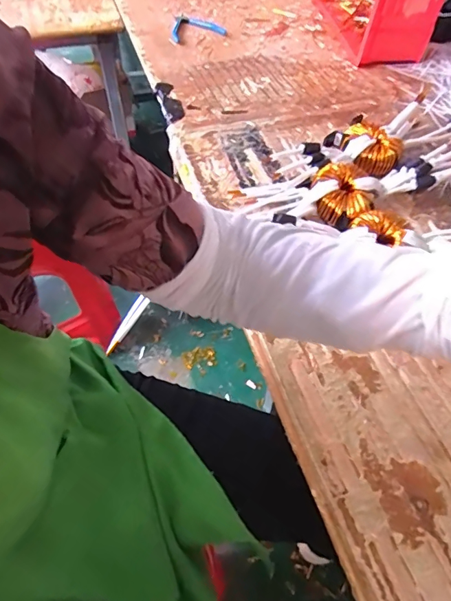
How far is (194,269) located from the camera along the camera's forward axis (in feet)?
0.984

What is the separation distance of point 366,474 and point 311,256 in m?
0.252

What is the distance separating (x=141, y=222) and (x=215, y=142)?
508mm

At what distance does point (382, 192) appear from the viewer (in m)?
0.599

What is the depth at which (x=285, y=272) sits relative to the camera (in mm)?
285

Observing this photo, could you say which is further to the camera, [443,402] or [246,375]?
[246,375]

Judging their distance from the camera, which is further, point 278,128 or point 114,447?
point 278,128

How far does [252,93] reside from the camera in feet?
2.680

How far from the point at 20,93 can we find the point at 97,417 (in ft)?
1.093

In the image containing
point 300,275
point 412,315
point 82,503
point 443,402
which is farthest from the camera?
point 443,402

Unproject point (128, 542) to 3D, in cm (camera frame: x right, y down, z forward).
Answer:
(-9.9, 24.8, 44.0)

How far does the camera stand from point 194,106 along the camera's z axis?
31.05 inches

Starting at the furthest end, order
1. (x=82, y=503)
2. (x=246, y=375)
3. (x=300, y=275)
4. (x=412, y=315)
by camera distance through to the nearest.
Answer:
(x=246, y=375), (x=82, y=503), (x=300, y=275), (x=412, y=315)

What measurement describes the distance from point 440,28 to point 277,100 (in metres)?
0.461

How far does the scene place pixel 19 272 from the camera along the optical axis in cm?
23.8

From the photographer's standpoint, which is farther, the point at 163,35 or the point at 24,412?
the point at 163,35

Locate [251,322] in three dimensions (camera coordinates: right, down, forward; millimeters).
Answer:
(20, 16, 321)

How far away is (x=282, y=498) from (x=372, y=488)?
0.524 feet

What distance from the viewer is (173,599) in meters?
0.507

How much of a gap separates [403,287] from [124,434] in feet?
1.100

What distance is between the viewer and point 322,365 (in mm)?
482

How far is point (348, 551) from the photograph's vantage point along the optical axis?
384 millimetres

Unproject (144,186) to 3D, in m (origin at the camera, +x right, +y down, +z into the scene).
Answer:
(-0.047, -0.067, 0.252)
